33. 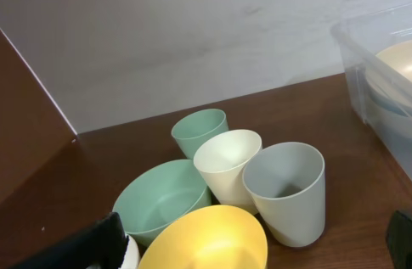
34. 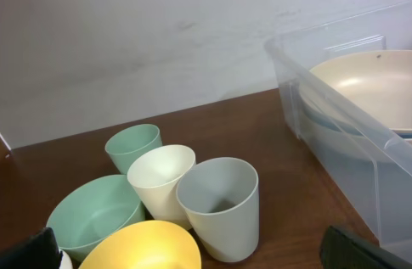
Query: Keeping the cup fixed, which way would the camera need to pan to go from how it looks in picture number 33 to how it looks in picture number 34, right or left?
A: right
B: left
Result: A
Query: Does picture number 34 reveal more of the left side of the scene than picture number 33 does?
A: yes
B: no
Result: B
